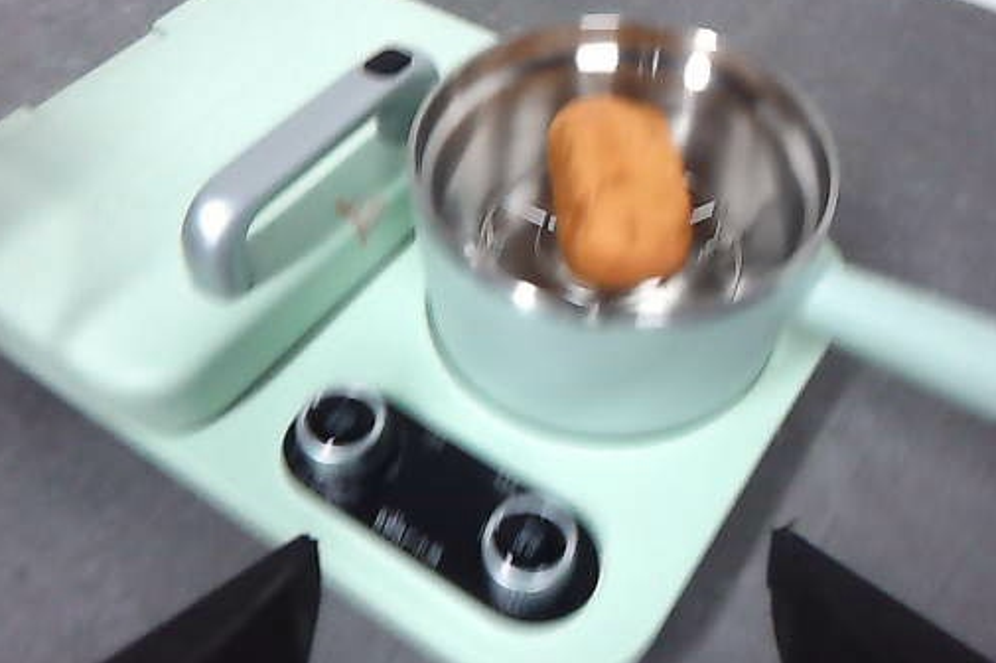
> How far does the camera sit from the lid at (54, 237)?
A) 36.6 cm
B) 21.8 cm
A
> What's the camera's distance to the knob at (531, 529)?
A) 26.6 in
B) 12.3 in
B
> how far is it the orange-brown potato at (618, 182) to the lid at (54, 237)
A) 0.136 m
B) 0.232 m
B
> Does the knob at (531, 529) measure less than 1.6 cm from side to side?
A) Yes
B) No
B
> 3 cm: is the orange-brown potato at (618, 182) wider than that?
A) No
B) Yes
B
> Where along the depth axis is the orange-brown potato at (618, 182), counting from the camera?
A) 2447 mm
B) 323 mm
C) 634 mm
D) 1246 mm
B
